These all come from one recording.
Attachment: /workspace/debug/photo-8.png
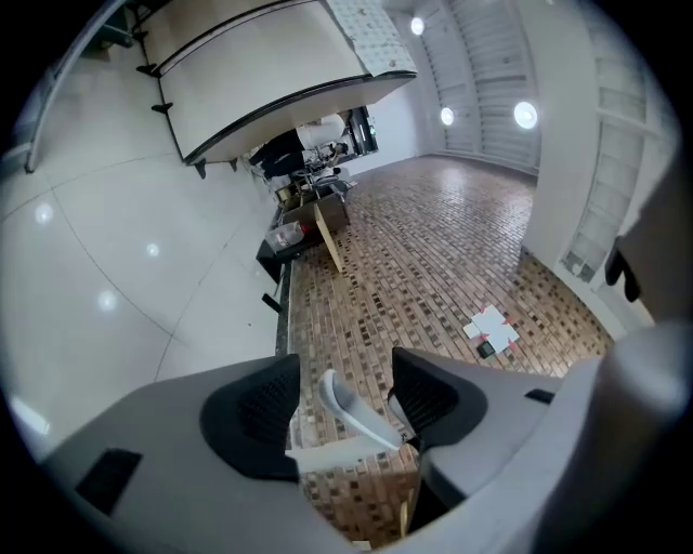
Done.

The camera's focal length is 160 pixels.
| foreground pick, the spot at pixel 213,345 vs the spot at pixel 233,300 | The spot at pixel 213,345. |
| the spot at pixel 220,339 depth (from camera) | 71 centimeters. |
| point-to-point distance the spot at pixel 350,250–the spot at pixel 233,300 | 127 centimeters. |
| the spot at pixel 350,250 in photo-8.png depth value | 184 centimeters. |
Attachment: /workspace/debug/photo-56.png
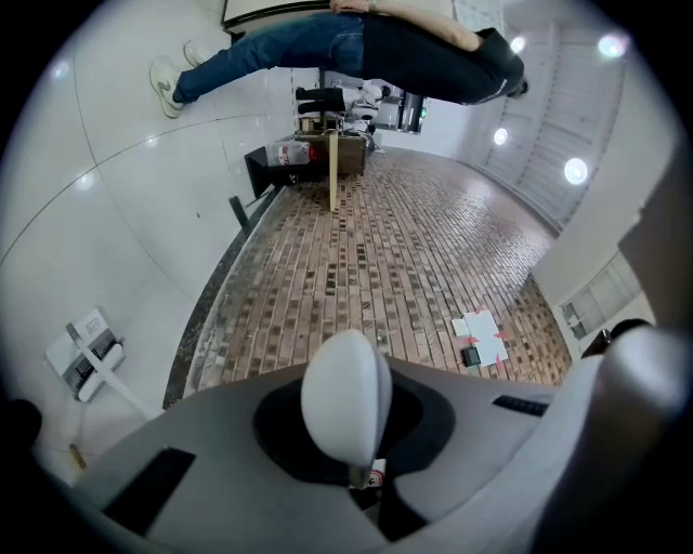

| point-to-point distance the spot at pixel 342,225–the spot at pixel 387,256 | 42 centimeters. |
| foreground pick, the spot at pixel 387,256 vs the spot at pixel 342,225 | The spot at pixel 387,256. |
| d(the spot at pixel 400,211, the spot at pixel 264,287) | 124 centimeters. |
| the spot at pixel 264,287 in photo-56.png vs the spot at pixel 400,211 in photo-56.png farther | The spot at pixel 400,211 in photo-56.png. |
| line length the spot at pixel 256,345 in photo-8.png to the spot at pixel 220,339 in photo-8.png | 31 centimeters. |
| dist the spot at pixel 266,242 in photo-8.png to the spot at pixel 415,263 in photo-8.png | 155 centimeters. |
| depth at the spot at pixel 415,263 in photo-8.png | 140 centimeters. |
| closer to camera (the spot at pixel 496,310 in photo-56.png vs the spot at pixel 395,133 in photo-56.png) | The spot at pixel 496,310 in photo-56.png. |
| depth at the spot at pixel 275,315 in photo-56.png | 70 centimeters. |
